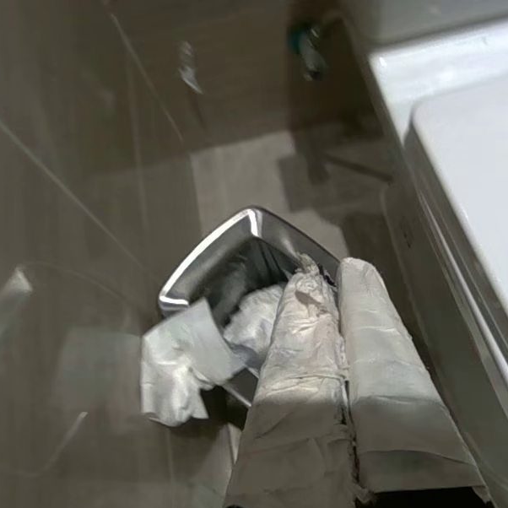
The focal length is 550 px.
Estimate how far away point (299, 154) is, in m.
1.000
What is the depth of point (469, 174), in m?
0.416
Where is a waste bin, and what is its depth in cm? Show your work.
Location: (243, 260)
Edge pixels: (158, 301), (305, 236)
Span in the image = sqrt((305 - 158)^2 + (301 - 236)^2) = 161 px
Actual span ≈ 17.8 cm
Distance from the camera = focal length * actual span / span in the image = 550 * 17.8 / 161 = 60.8 cm
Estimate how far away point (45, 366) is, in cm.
37.0
